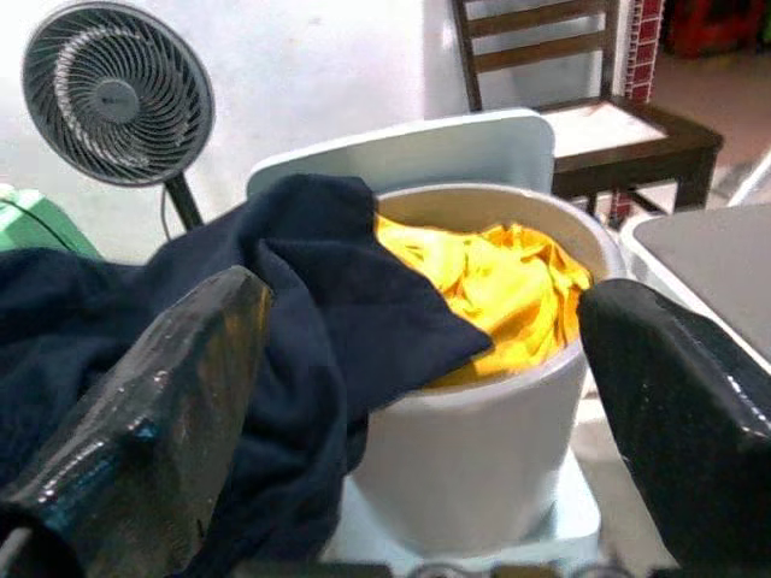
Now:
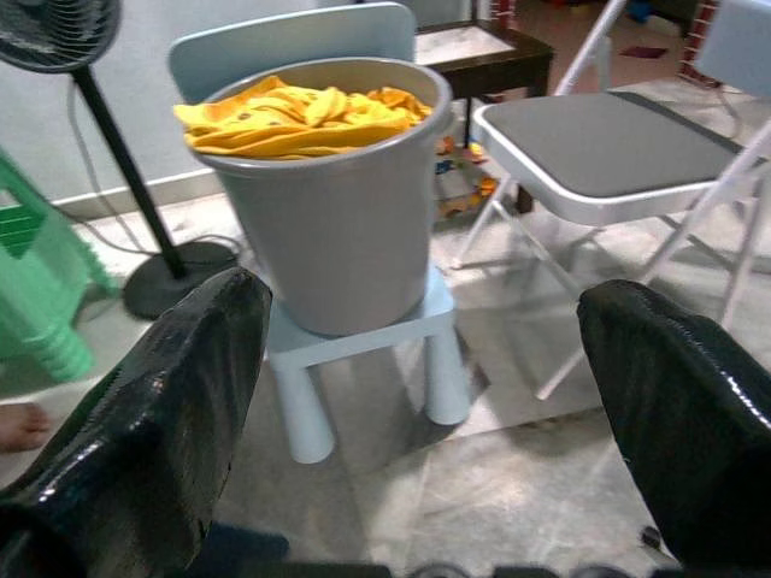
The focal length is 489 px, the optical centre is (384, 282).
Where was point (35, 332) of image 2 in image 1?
hidden
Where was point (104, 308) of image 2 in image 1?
hidden
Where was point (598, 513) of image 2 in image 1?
out of view
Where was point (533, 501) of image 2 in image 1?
out of view
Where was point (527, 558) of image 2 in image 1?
out of view
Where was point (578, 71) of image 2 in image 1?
[769, 174]
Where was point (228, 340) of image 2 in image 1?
on the gripper
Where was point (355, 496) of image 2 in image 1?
out of view
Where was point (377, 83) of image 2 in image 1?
[505, 219]
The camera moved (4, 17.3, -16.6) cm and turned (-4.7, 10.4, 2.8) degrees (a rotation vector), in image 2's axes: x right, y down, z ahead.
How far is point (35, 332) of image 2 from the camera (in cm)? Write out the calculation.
Match in image 1: hidden, so can't triangulate
Estimated depth ≈ 99.5 cm
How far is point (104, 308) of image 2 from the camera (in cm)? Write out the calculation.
Match in image 1: hidden, so can't triangulate
Estimated depth ≈ 126.9 cm
